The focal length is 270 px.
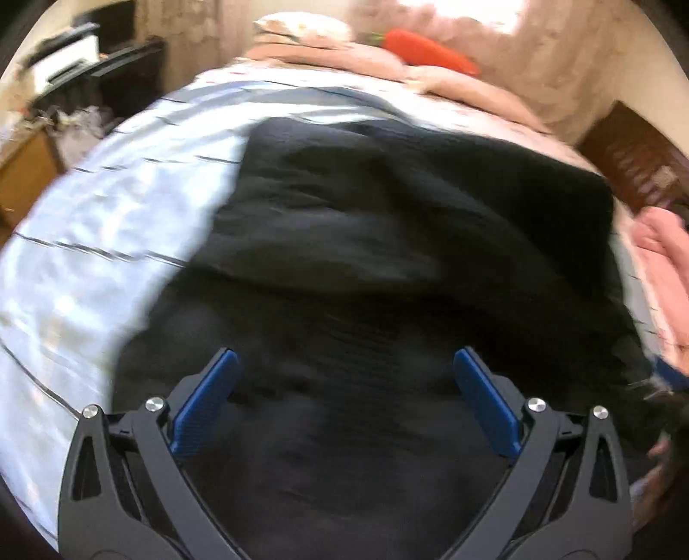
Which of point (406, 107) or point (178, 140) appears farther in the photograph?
point (406, 107)

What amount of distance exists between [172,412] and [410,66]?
4.005 feet

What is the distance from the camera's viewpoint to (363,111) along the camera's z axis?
46.8 centimetres

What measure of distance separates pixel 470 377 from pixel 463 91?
40.61 inches

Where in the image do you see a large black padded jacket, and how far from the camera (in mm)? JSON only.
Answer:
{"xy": [388, 241], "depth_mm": 168}

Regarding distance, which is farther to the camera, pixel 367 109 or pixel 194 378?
pixel 367 109

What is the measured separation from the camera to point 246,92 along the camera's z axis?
0.457 metres

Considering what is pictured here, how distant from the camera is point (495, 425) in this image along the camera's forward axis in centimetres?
6.7

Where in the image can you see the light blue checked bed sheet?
(95, 241)

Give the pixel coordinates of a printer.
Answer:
(69, 65)

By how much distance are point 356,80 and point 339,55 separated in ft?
0.649

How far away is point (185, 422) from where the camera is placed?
2.38 inches

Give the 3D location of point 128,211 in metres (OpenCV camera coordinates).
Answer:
(-0.251, -0.074, 0.226)

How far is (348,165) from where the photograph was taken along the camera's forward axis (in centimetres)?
19.8

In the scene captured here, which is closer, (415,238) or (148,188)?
(415,238)

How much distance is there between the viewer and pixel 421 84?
28.67 inches

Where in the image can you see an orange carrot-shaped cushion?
[431,48]

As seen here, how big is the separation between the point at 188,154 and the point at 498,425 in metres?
0.411

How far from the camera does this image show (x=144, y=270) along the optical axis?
0.191 meters

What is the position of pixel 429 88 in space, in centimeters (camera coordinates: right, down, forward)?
(29.5, -65.1, 72.4)

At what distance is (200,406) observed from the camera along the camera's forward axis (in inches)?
2.84
